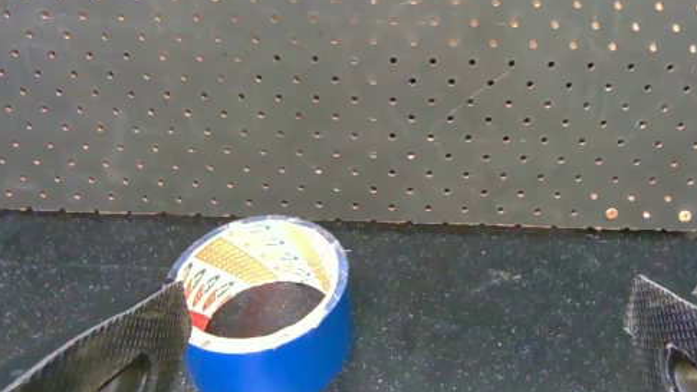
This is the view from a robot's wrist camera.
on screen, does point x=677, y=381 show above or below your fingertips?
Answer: below
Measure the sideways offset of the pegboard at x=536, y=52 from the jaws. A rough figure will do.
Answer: right 8 centimetres
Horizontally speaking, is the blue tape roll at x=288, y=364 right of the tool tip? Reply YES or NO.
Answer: NO
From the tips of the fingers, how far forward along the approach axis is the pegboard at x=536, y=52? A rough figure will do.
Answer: 22 centimetres
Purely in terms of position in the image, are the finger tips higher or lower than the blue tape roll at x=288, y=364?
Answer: higher
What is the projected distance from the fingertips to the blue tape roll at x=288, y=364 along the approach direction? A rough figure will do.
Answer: 6 centimetres
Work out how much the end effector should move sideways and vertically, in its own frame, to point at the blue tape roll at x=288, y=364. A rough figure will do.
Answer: left 5 centimetres, then down 11 centimetres
